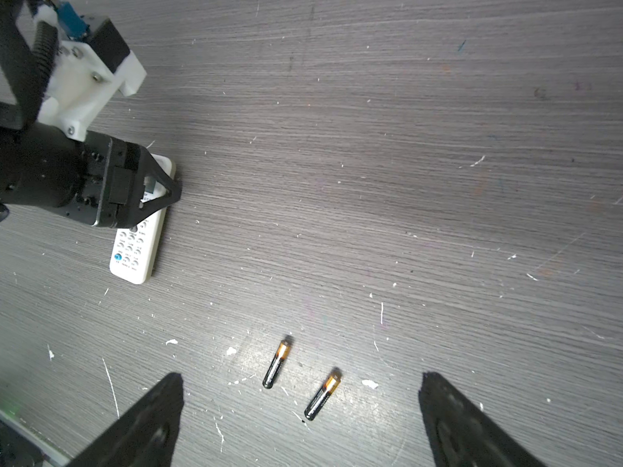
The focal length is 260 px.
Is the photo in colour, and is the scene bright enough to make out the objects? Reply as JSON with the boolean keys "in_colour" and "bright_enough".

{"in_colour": true, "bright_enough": true}

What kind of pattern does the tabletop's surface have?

streaky wood grain

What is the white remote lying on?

the grey tabletop

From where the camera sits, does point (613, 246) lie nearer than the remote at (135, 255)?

yes

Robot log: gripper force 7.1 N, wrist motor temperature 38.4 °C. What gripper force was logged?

7.1 N

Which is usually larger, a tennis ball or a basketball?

A basketball is larger than a tennis ball.

